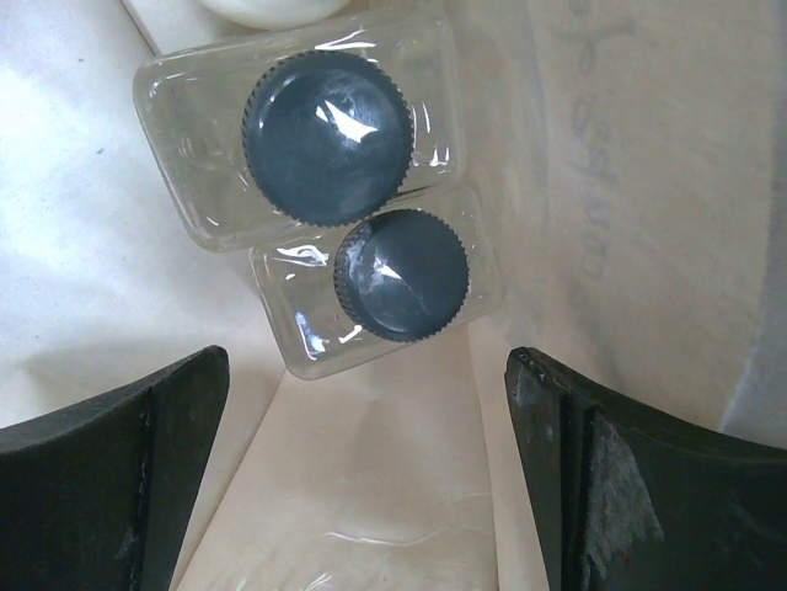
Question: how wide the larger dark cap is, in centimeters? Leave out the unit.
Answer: 3.5

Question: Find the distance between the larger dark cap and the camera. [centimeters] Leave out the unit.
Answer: 9.9

